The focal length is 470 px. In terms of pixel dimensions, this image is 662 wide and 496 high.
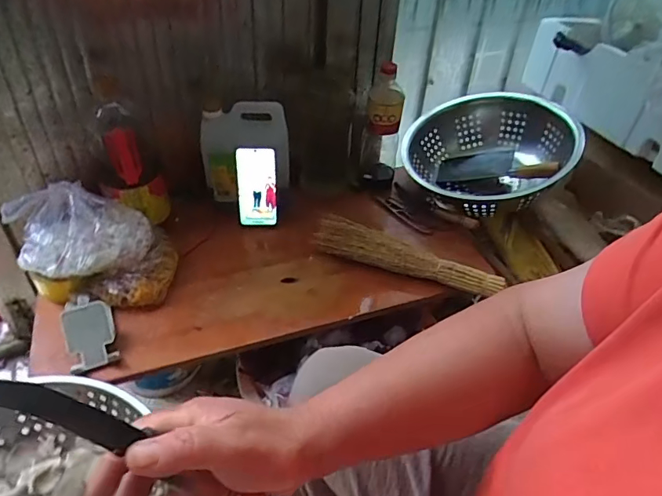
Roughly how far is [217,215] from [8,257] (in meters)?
0.386

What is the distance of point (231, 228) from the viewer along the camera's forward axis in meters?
0.935

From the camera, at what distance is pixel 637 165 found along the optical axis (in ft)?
3.136

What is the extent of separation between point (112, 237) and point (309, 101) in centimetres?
46.1

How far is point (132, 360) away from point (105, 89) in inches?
18.14

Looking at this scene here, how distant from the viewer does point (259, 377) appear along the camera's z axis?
834 millimetres

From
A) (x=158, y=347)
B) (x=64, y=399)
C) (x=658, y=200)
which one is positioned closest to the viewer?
(x=64, y=399)

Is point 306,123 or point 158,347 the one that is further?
point 306,123

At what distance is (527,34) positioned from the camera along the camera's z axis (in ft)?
3.749

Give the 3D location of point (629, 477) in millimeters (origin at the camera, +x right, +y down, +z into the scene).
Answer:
(134, 103, 212)

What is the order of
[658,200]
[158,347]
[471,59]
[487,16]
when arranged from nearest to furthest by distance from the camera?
1. [158,347]
2. [658,200]
3. [487,16]
4. [471,59]

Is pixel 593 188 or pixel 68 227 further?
pixel 593 188

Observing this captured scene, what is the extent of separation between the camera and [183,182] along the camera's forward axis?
2.976 feet

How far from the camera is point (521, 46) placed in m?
1.174

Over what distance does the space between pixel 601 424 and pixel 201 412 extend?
0.761 ft

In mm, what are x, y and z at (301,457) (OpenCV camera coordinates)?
(-18, 131, 296)

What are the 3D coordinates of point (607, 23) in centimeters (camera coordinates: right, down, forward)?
(65.6, -53.3, 112.0)

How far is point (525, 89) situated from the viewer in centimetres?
127.5

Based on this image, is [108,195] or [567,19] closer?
[108,195]

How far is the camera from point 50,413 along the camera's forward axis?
268 mm

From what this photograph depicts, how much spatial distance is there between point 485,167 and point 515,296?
0.777 m

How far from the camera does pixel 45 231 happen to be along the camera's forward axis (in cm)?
75.4

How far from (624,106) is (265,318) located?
79.2 cm
